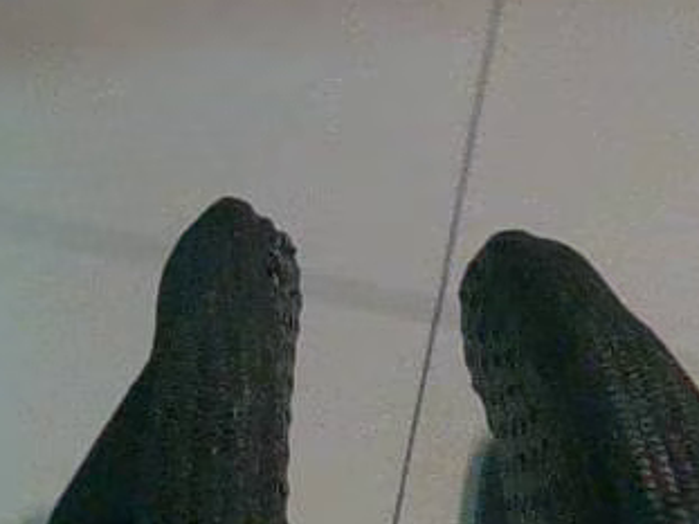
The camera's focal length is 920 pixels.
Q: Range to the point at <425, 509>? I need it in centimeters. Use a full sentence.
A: The point at <425, 509> sits 64.7 centimeters from the camera.
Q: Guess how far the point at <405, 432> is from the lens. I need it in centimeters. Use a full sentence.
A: The z-distance from the camera to the point at <405, 432> is 65.9 centimeters.
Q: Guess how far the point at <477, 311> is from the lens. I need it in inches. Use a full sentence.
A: The estimated depth of the point at <477, 311> from the camera is 3.8 inches.
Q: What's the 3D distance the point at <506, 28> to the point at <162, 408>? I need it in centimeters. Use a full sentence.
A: distance from the point at <506, 28> to the point at <162, 408> is roughly 70.0 centimeters
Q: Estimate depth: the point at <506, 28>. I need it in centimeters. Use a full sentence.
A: The point at <506, 28> lies at roughly 72.5 centimeters from the camera.
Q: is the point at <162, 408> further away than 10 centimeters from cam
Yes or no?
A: no
